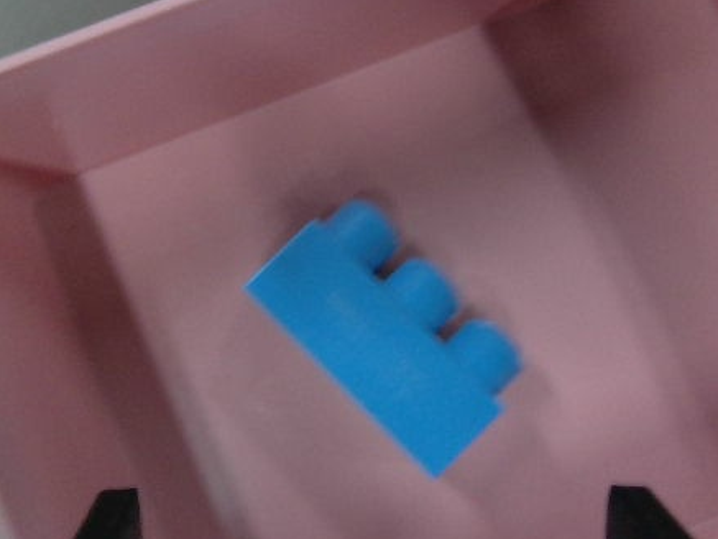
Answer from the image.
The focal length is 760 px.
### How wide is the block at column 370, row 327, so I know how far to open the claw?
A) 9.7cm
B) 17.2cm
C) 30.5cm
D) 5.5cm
D

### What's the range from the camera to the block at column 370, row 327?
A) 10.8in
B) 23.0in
A

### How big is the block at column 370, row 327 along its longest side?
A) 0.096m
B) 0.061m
A

